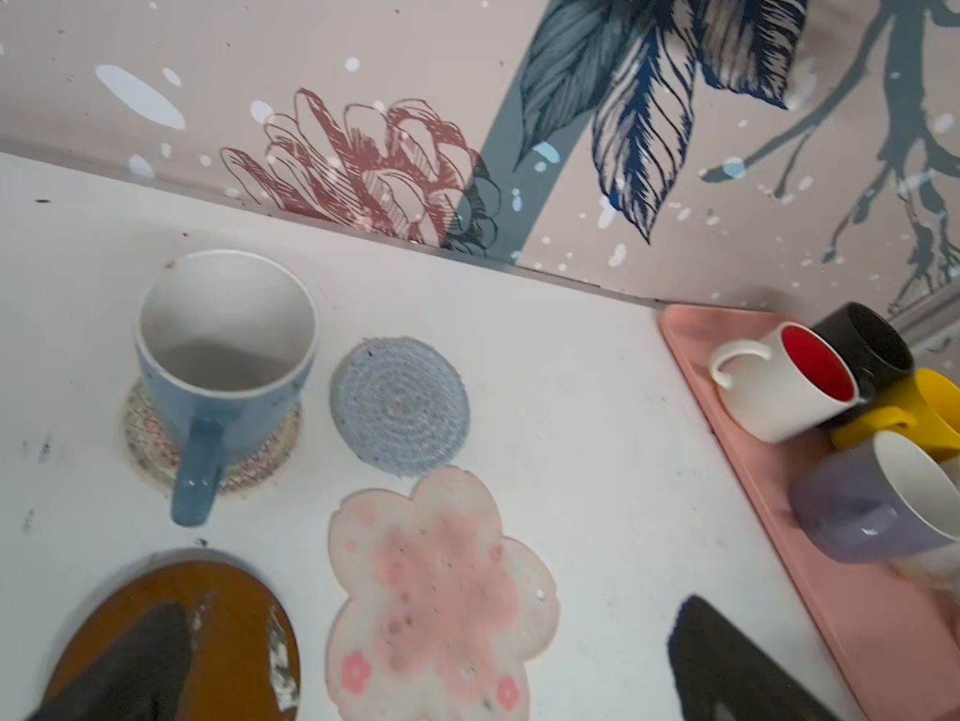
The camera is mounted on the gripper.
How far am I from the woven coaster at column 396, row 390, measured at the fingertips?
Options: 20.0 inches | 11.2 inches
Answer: 11.2 inches
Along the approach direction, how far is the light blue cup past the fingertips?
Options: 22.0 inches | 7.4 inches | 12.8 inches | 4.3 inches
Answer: 7.4 inches
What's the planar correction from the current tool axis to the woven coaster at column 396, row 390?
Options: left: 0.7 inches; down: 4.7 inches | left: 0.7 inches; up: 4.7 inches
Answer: left: 0.7 inches; down: 4.7 inches
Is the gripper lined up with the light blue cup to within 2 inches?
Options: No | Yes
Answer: No
